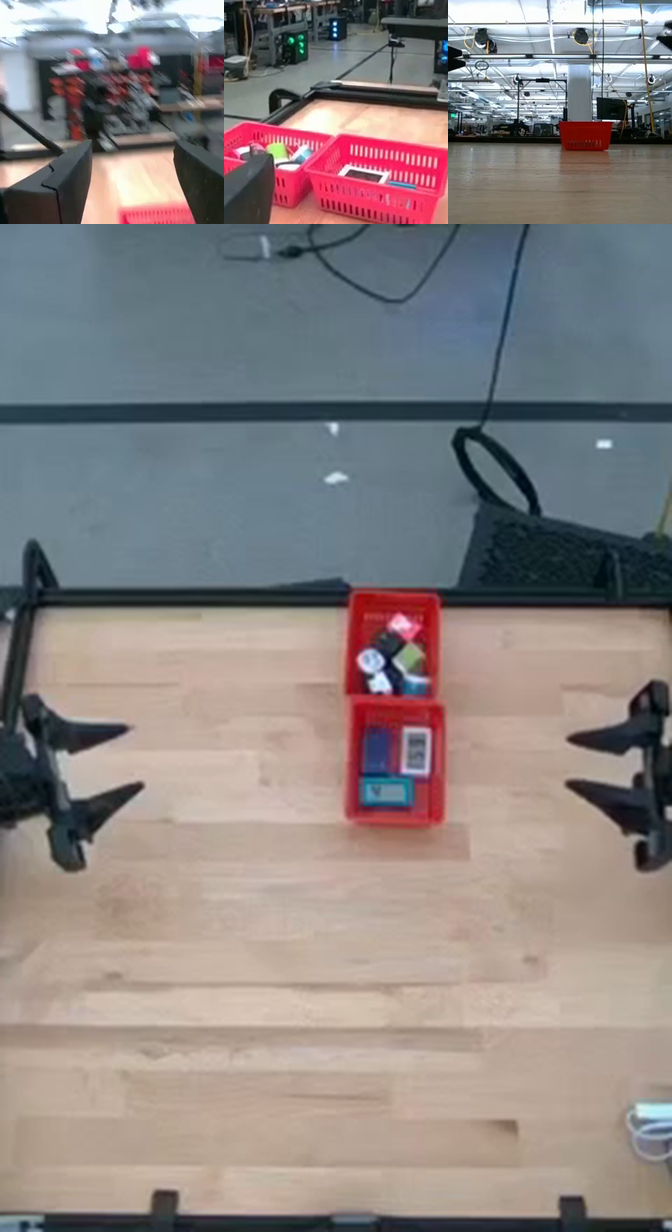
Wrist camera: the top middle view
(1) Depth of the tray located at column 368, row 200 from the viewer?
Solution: About 37.7 cm.
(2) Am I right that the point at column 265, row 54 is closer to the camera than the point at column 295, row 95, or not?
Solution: No.
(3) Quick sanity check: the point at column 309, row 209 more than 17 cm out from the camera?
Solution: Yes.
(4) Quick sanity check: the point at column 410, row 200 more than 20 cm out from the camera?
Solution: Yes.
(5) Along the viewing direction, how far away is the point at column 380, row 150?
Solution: About 46.3 cm.
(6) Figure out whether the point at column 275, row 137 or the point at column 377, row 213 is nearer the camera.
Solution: The point at column 377, row 213.
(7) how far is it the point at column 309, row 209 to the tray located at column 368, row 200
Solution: About 7.9 cm.
